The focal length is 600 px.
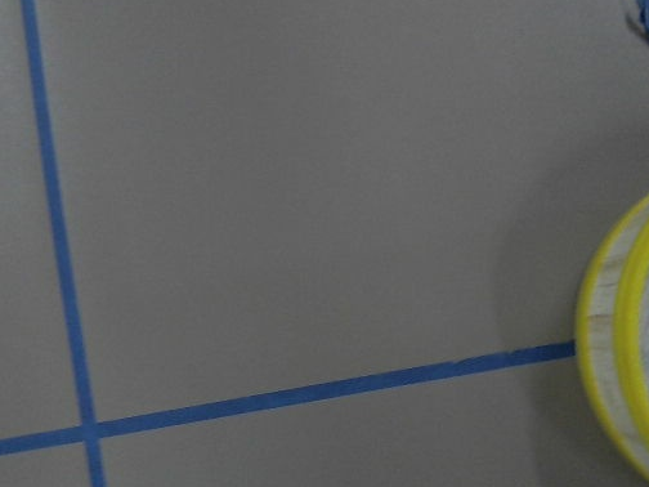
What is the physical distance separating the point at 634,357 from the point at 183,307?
0.258m

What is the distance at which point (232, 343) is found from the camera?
378 millimetres

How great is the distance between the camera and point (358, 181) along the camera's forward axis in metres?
0.386

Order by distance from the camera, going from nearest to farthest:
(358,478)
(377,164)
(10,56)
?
(358,478), (377,164), (10,56)

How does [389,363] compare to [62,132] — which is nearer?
[389,363]

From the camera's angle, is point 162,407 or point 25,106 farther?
point 25,106

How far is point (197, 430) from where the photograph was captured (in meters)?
0.372

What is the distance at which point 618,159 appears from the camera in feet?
1.236

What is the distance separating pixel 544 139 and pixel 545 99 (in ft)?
0.086

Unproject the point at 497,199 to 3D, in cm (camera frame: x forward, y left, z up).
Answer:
(37.9, -10.8, 2.8)

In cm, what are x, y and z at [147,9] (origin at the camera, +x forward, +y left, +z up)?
(41.2, 12.2, 16.1)

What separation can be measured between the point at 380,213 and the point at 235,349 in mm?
127

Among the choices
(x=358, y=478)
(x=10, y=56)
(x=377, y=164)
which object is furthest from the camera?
(x=10, y=56)

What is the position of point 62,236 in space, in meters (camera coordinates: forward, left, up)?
(0.395, 0.174, 0.005)

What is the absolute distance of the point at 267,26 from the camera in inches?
15.91

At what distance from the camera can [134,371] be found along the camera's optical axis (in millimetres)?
380

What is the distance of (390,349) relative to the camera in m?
0.371

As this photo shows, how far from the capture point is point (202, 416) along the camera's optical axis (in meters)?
0.373

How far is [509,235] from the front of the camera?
0.375 metres

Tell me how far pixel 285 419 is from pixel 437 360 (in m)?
0.101

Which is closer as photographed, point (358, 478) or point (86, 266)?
point (358, 478)

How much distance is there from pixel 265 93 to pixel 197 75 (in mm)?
49

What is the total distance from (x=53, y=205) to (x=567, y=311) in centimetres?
33.7
